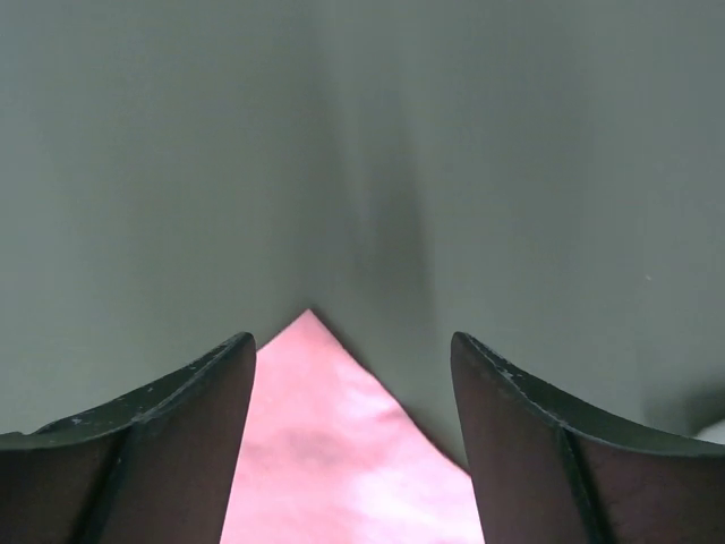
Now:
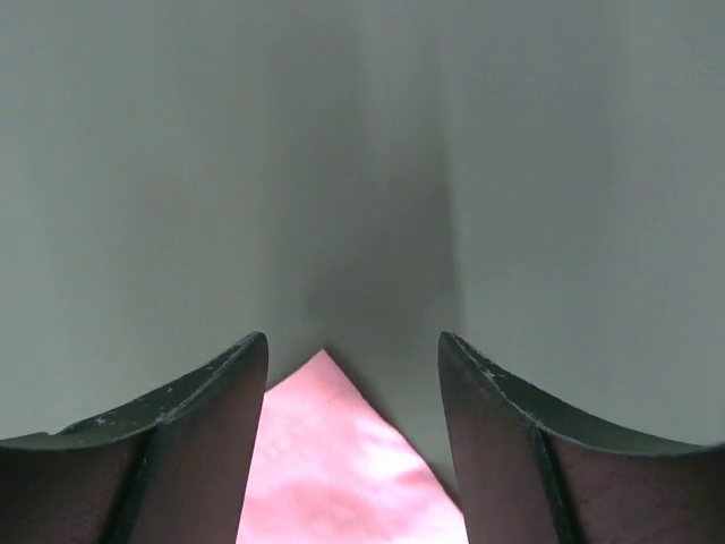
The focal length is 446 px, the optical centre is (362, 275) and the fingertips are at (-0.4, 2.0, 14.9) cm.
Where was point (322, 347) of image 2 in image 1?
[307, 307]
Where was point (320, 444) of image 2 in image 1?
[309, 391]
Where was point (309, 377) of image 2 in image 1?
[297, 334]
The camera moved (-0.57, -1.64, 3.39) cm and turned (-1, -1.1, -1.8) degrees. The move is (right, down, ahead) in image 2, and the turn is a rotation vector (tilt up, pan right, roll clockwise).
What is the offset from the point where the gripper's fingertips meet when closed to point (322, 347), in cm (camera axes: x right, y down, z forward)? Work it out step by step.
Match in image 1: (307, 307)
Lens distortion: small
With the camera's turn undone = (307, 307) rotated by (1, 1.1, 1.8) degrees = (315, 298)
Shift in y = 298 - 347 = -49 px
Pixels from centre = 298 - 275 = 23 px
Depth = (focal length * move down - pixels from centre * move ahead) / shift = (446 * (-1.64) - 23 * 3.39) / (-49) = (-731.44 - 77.97) / (-49) = -809.41 / (-49) = 16.5 cm
Right of the camera = (x - centre x) * depth / focal length = (322 - 362) * 16.5 / 446 = -1.5 cm
Down from the camera = (y - centre y) * depth / focal length = (347 - 275) * 16.5 / 446 = 2.7 cm
From the fingertips = (right, down, depth) - fingertips = (-1.5, 2.7, 16.5) - (-0.4, 2.0, 14.9) = (-1.1, 0.7, 1.6) cm
Between the fingers? maybe
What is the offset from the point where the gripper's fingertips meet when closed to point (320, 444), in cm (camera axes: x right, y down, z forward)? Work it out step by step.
Match in image 1: (309, 391)
Lens distortion: small
With the camera's turn undone = (309, 391) rotated by (1, 1.1, 1.8) degrees = (314, 381)
Shift in y = 381 - 444 = -63 px
Pixels from centre = 381 - 275 = 106 px
Depth = (focal length * move down - pixels from centre * move ahead) / shift = (446 * (-1.64) - 106 * 3.39) / (-63) = (-731.44 - 359.34) / (-63) = -1090.78 / (-63) = 17.3 cm
Right of the camera = (x - centre x) * depth / focal length = (320 - 362) * 17.3 / 446 = -1.6 cm
Down from the camera = (y - centre y) * depth / focal length = (444 - 275) * 17.3 / 446 = 6.6 cm
From the fingertips = (right, down, depth) - fingertips = (-1.6, 6.6, 17.3) - (-0.4, 2.0, 14.9) = (-1.2, 4.6, 2.4) cm
Between the fingers? no
